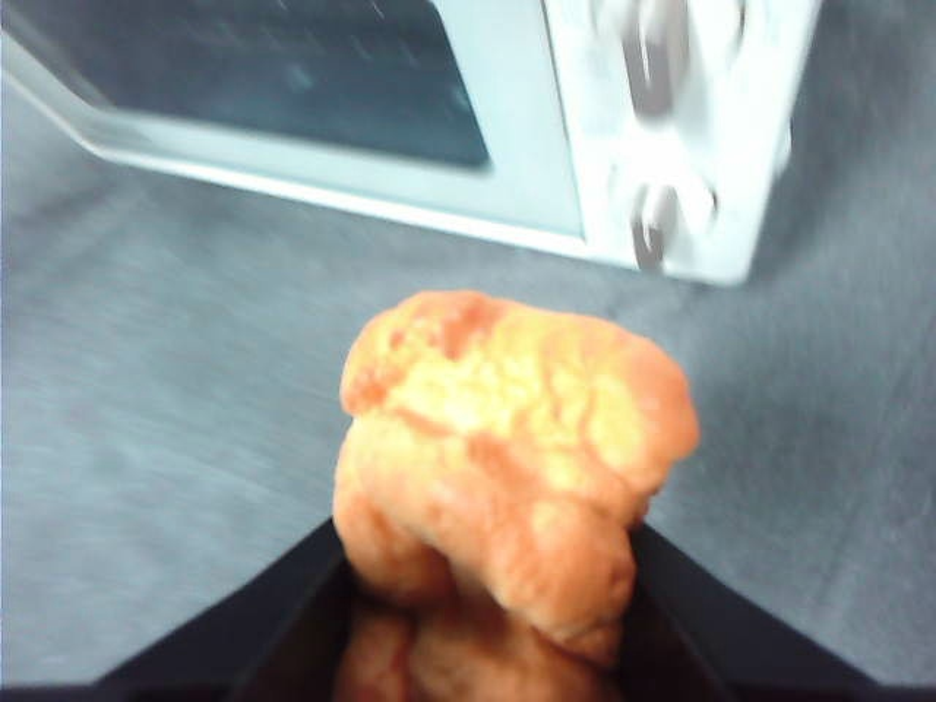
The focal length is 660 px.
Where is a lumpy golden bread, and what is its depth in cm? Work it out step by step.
Pixel: (518, 432)
Opposite edges: (336, 470), (659, 487)
Span in pixels = sqrt((659 - 336)^2 + (487 - 470)^2) = 323 px
Actual span ≈ 4.7 cm
Depth = focal length * actual span / span in pixels = 660 * 4.7 / 323 = 9.6 cm
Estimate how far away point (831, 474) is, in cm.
25.9
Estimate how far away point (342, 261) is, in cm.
35.5
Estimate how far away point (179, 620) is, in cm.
29.8
